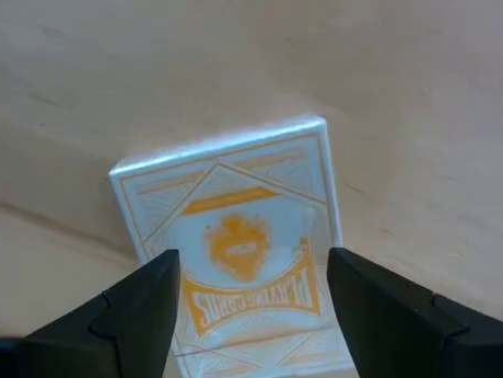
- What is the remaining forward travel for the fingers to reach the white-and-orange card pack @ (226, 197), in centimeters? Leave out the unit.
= 0.9
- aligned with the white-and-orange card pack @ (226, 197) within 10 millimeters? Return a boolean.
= false
